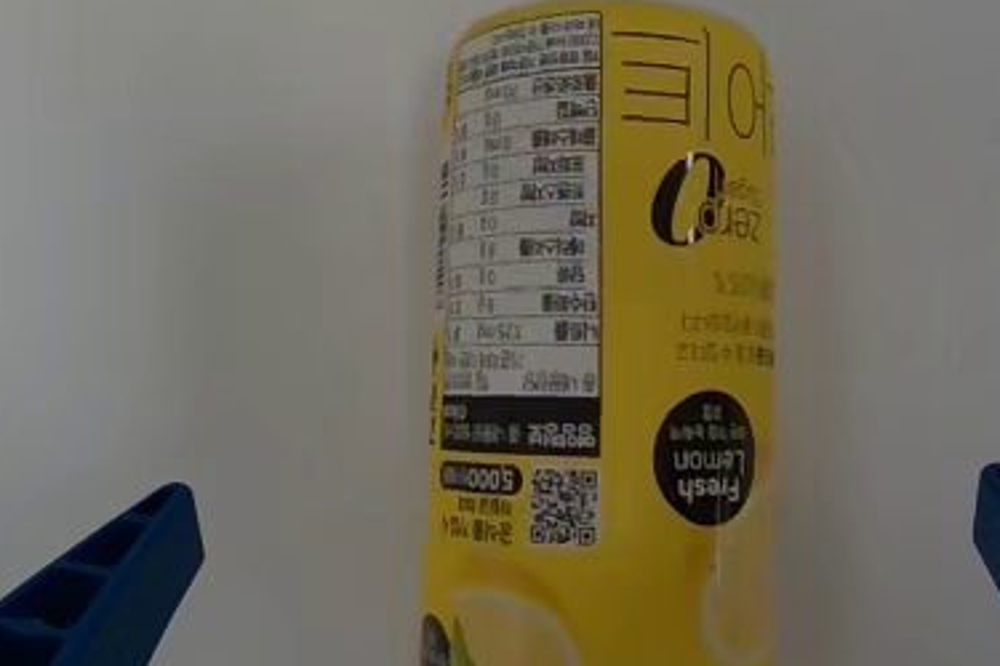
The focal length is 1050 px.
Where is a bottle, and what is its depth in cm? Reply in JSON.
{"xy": [598, 656], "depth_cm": 16.2}
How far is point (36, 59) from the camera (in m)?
0.247
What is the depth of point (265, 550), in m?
0.220
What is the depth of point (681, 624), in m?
0.165
